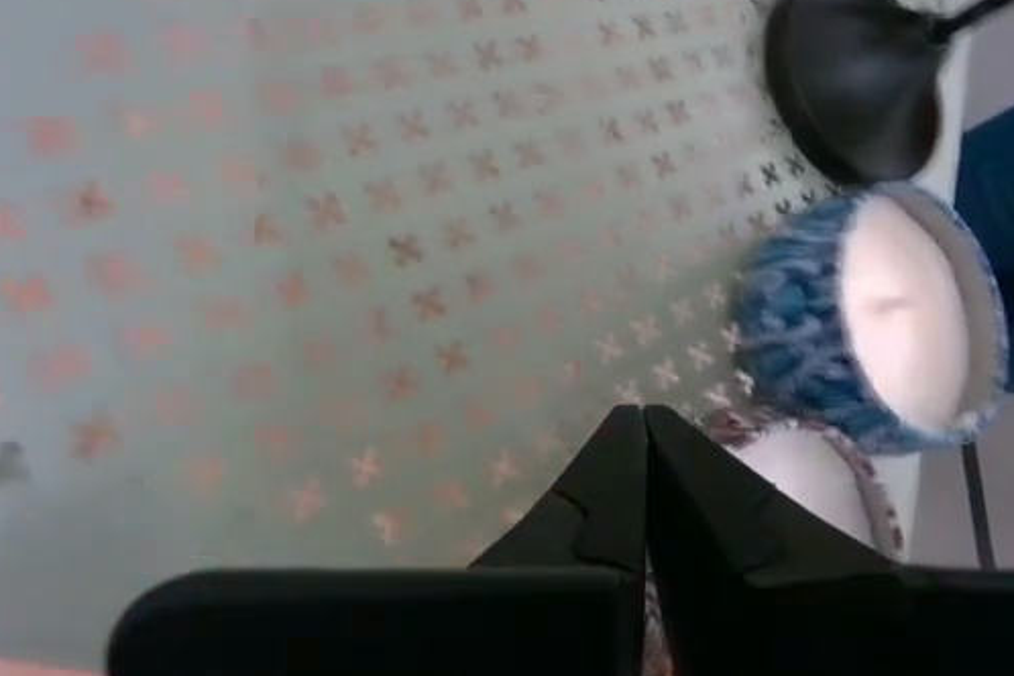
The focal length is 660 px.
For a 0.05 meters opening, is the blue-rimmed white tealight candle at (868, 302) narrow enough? No.
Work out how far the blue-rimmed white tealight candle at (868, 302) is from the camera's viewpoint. 0.151 meters.
